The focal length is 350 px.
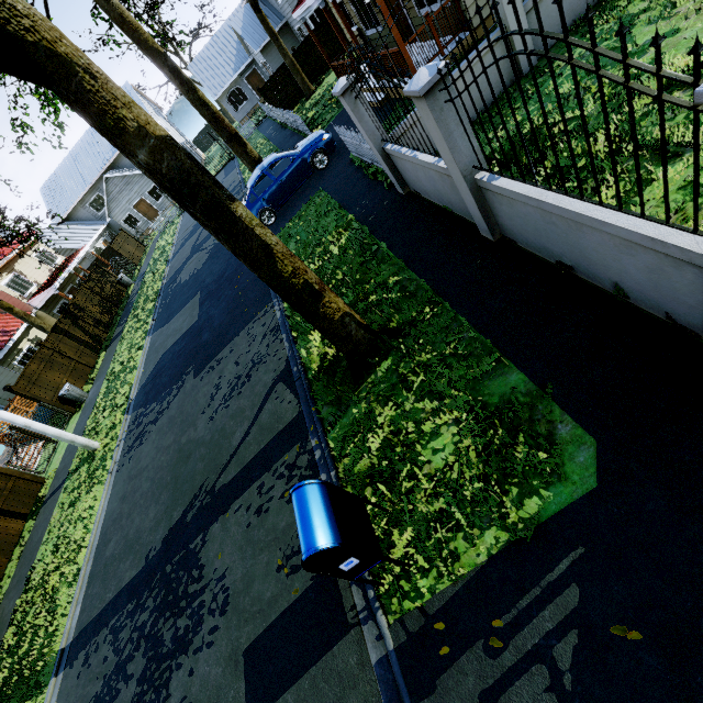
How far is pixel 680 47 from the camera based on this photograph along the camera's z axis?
5.06 meters

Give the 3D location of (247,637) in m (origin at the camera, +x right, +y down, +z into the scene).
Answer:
(-1.35, 3.71, 4.56)

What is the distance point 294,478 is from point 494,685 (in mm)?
3480

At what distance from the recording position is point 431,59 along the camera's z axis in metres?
9.84

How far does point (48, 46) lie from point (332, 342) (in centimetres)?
415

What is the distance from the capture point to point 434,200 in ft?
23.0

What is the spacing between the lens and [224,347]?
32.7ft

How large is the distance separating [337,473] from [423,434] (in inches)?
57.7

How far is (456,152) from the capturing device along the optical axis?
4.51 meters

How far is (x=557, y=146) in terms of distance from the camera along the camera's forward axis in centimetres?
550

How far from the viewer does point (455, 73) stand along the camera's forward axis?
7.04 metres

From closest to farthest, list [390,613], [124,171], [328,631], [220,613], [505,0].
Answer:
[390,613] < [328,631] < [220,613] < [505,0] < [124,171]

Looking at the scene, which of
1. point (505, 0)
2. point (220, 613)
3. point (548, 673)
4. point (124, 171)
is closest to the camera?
point (548, 673)

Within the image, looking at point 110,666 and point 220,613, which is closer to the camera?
point 220,613

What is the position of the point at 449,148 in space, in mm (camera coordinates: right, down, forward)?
(1247, -2570, 4457)

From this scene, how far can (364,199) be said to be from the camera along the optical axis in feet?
30.3

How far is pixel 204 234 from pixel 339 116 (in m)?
10.1

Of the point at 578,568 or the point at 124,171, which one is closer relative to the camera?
the point at 578,568

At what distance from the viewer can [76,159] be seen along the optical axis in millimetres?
37344

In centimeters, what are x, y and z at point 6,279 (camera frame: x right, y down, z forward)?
(-2245, -468, 2284)

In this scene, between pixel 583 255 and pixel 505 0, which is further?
pixel 505 0

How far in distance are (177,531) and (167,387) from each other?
216 inches

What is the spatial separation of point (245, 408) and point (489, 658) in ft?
19.4
